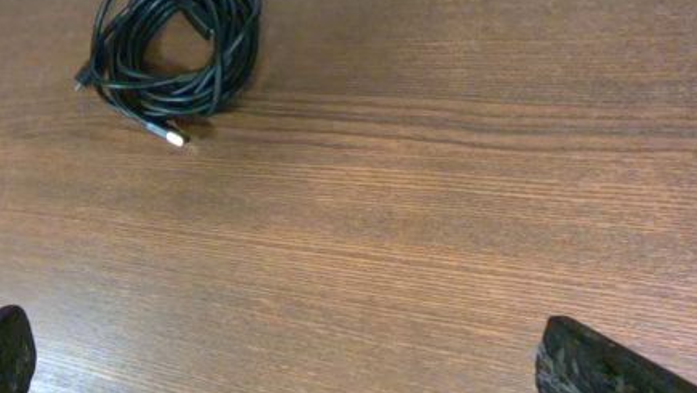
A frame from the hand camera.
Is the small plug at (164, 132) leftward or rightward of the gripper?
Left
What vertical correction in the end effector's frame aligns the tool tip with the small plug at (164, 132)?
Down by 76 millimetres
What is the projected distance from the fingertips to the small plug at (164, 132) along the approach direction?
Around 276 millimetres
